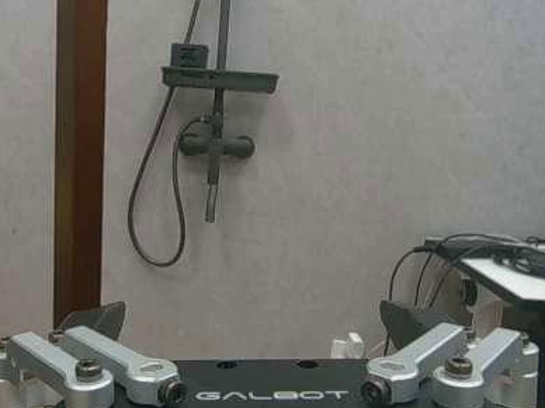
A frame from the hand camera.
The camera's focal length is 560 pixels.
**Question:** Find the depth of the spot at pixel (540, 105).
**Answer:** About 1.43 metres.

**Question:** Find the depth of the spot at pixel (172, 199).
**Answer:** About 1.40 metres.

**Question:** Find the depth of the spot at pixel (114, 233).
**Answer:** About 1.40 metres.

